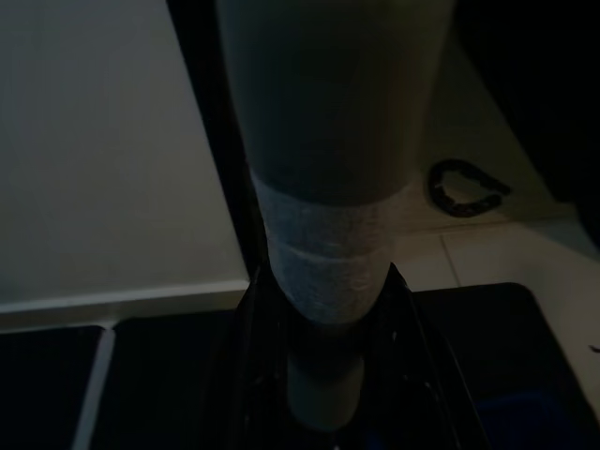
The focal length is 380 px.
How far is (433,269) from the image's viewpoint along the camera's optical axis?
870mm

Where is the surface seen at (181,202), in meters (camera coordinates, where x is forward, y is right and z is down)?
(0.556, -0.178, -0.031)

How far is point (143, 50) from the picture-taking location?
0.365m

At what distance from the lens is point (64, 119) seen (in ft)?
1.385

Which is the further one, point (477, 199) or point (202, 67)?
point (477, 199)

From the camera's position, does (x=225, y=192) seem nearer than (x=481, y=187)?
Yes

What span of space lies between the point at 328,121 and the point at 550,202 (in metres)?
1.099

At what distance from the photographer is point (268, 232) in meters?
0.064

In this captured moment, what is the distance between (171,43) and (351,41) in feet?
1.212

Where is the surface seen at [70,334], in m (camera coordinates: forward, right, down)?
(0.810, -0.498, 0.237)

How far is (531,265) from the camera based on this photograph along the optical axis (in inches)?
34.19

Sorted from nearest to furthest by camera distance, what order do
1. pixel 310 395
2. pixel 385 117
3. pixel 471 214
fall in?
1. pixel 385 117
2. pixel 310 395
3. pixel 471 214

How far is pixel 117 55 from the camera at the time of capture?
36.8 centimetres

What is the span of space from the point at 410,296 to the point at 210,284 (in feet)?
2.404

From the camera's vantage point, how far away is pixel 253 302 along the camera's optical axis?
0.071 meters

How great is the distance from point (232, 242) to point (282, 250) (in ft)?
1.984

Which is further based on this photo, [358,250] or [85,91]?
[85,91]

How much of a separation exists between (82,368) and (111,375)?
63 mm

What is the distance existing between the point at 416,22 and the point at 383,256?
3.6 centimetres

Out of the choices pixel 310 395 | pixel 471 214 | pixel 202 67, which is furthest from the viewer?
pixel 471 214

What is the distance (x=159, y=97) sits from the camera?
0.411 m

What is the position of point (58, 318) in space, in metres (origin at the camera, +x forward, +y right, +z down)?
(0.796, -0.515, 0.200)

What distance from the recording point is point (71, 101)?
40.6 centimetres
